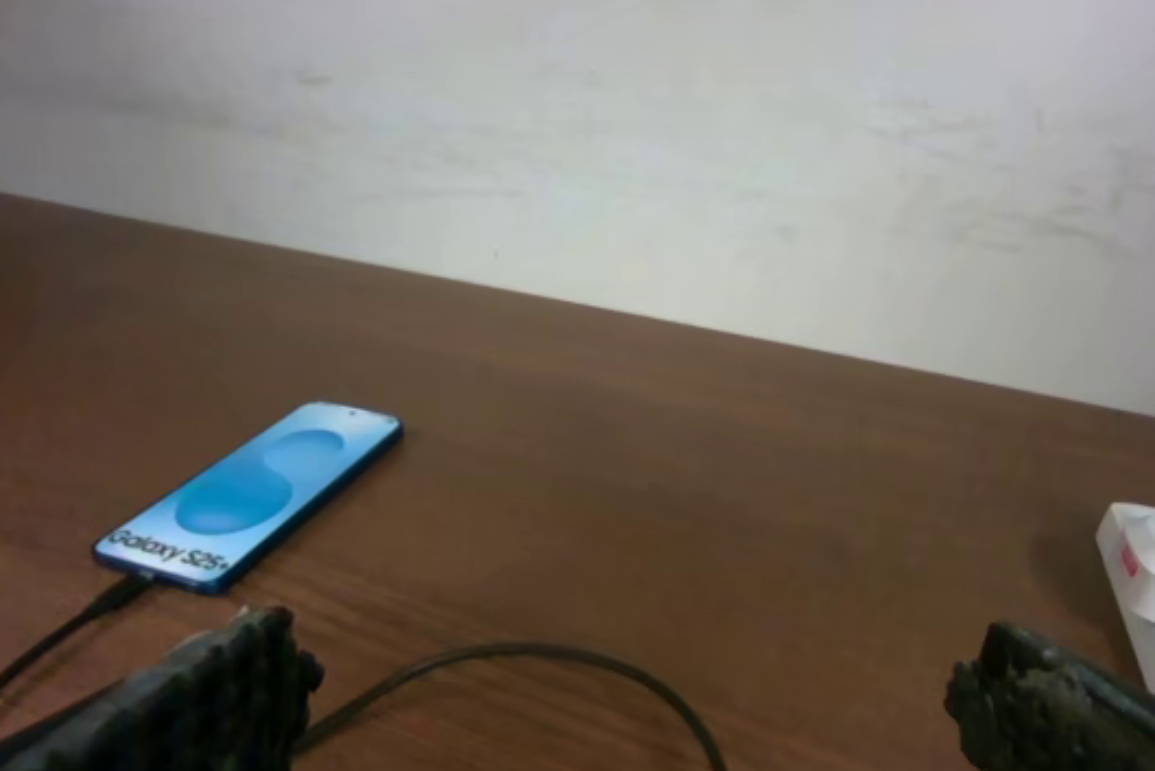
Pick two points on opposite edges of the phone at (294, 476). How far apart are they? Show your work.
True size ≈ 15.9 cm
Edge pixels: (145, 576), (387, 415)
Size in the image = √((387 - 145)² + (576 - 415)²) = 291 px
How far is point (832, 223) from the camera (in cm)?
57.7
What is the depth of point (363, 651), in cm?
30.6
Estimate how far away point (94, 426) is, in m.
0.439
